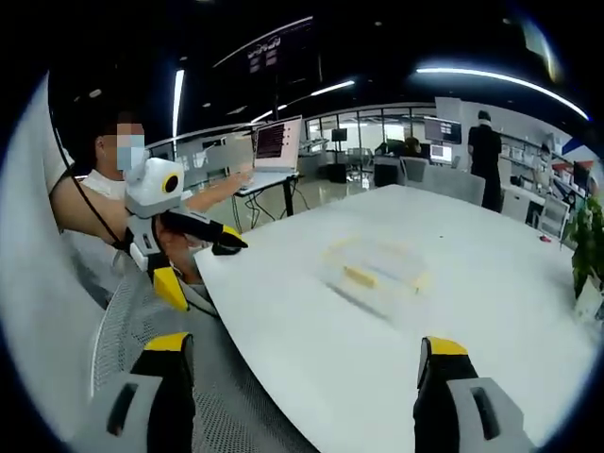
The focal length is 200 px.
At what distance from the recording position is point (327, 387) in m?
0.199

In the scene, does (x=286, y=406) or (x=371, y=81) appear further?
(x=371, y=81)

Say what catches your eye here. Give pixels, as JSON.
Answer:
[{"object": "clear container", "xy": [373, 269]}]

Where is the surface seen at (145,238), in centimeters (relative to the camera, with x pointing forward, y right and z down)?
(17.2, -17.6, -0.4)

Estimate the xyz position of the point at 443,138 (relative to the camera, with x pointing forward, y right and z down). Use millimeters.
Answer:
(2056, 2019, -1497)

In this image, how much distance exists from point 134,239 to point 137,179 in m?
0.070

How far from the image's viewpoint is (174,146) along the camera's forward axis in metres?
4.493

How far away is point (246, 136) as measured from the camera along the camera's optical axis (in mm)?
5297

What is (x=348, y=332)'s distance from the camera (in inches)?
10.83

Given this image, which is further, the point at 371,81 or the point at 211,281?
the point at 371,81

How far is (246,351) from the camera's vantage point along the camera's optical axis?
0.257 meters

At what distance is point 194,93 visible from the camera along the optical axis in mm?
2985

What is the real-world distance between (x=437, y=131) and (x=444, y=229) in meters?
2.642

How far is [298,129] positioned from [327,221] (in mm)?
386

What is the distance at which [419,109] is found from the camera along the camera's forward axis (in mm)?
3913

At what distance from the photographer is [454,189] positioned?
3.113 ft

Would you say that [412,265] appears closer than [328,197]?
Yes

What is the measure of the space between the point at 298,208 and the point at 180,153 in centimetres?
441.9
